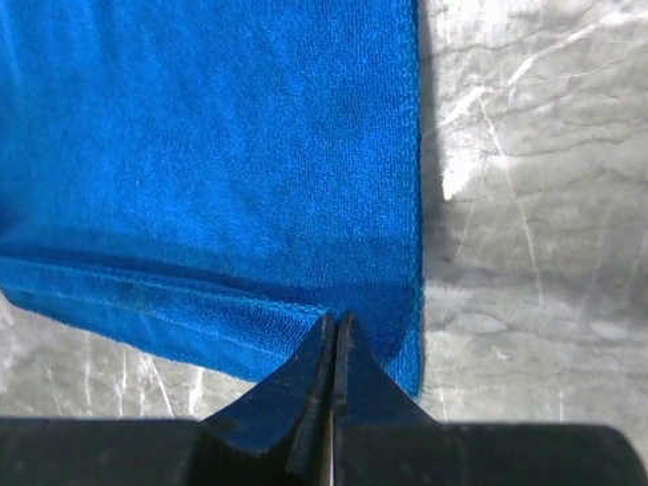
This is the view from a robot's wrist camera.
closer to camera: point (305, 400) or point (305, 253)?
Point (305, 400).
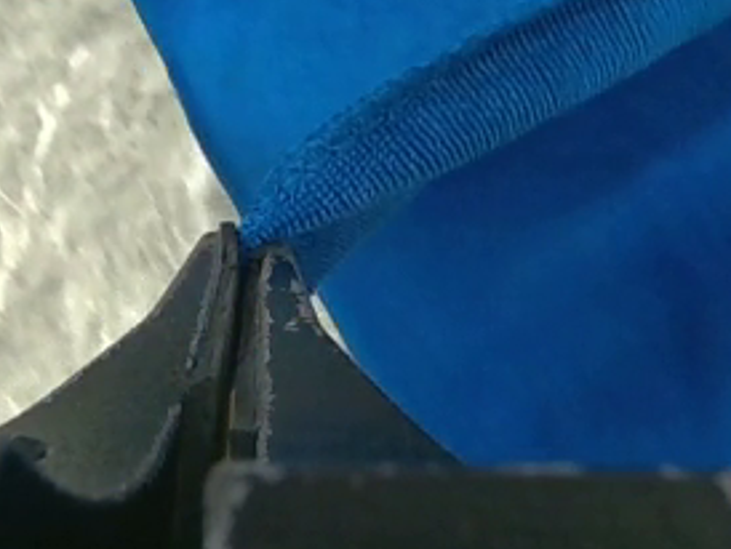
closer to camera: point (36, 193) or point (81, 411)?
Point (81, 411).
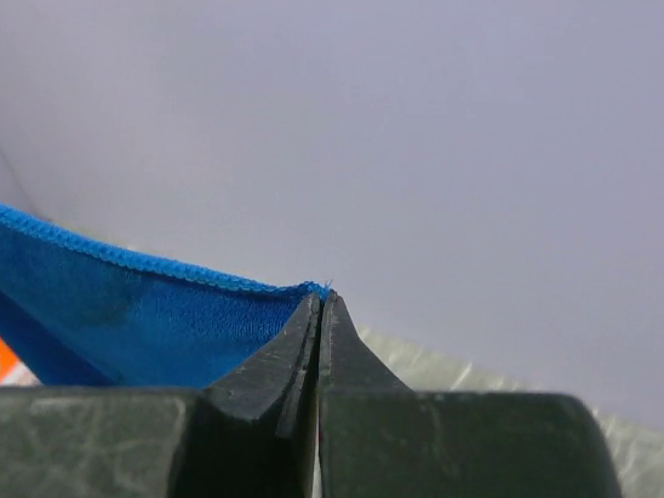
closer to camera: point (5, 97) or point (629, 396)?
Point (629, 396).
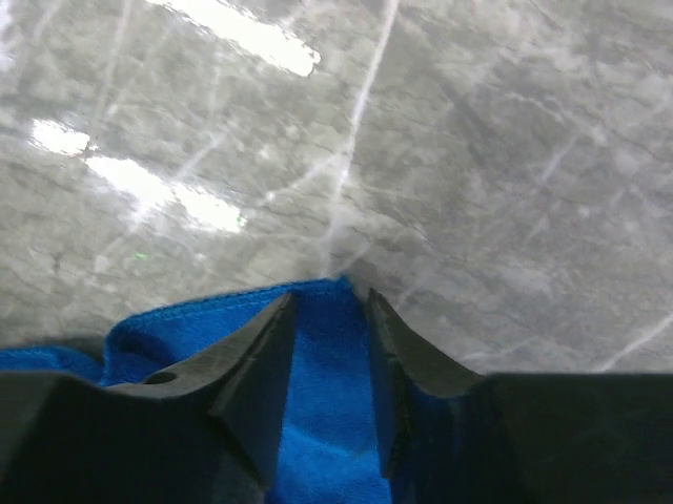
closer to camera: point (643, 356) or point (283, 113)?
Point (283, 113).
